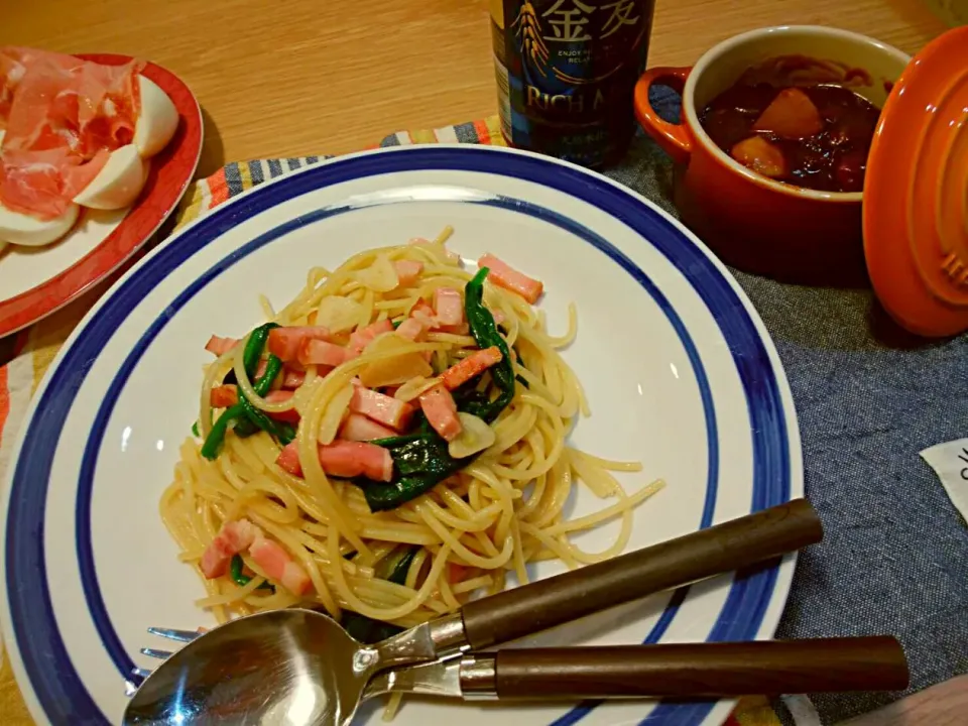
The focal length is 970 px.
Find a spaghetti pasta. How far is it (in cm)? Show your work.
Location: (418, 403)
Opposite edges: (164, 520), (580, 383)
Span in the image = sqrt((580 - 164)^2 + (520 - 383)^2) = 438 px
Real span ≈ 14.6 cm
Distance from the camera = focal length * real span / span in the image = 970 * 14.6 / 438 = 32.3 cm
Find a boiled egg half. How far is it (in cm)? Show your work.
Location: (154, 119)
Opposite edges: (153, 155), (154, 83)
Span in the image = sqrt((154 - 153)^2 + (155 - 83)^2) = 72 px
Real span ≈ 3.3 cm
Distance from the camera = focal length * real span / span in the image = 970 * 3.3 / 72 = 44.5 cm
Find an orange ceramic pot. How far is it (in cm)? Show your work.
Location: (750, 196)
Opposite edges: (752, 32), (780, 278)
Span in the image = sqrt((780 - 752)^2 + (278 - 32)^2) = 248 px
Real span ≈ 9.5 cm
Distance from the camera = focal length * real span / span in the image = 970 * 9.5 / 248 = 37.2 cm
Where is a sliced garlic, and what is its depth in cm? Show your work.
Location: (334, 415)
Opposite edges: (321, 443), (349, 384)
Span in the image = sqrt((349 - 321)^2 + (443 - 384)^2) = 65 px
Real span ≈ 2.1 cm
Distance from the camera = focal length * real span / span in the image = 970 * 2.1 / 65 = 31.3 cm
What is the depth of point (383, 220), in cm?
39.0
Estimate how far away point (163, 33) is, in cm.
53.5
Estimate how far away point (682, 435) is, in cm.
32.1
